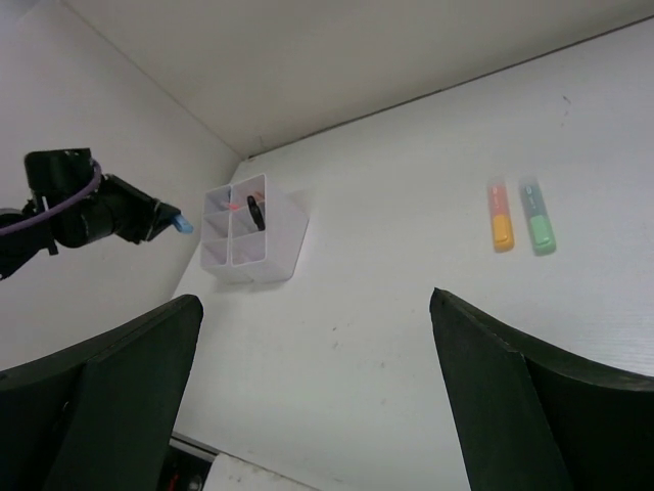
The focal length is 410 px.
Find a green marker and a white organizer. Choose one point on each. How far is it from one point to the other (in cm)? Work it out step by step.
Green marker: pixel (542, 232), depth ≈ 47.1 cm
White organizer: pixel (239, 253), depth ≈ 75.3 cm
Gap in the image plane ≈ 41.8 cm
Depth gap = 75.3 - 47.1 = 28.2 cm
Distance = sqrt(gap in the image plane^2 + depth gap^2) = sqrt(41.8^2 + 28.2^2) = 50.4 cm
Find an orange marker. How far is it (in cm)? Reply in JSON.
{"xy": [498, 199], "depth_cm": 54.0}
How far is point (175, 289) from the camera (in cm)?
98.0
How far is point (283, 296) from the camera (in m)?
0.722
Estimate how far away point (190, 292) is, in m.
0.929
